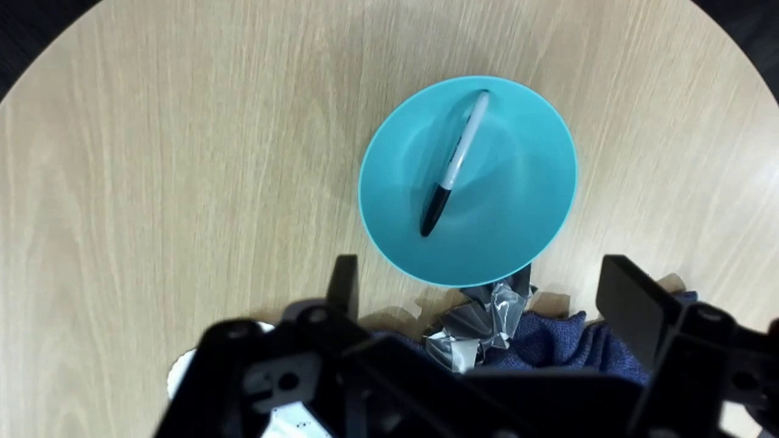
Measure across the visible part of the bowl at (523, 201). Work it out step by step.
Physical size ≈ 16.7 cm
Opposite edges: (392, 264), (543, 98)
Size in the image = sqrt((543 - 392)^2 + (264 - 98)^2) = 224 px
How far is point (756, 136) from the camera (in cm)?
41.5
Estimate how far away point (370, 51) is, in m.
0.35
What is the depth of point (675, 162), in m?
0.42
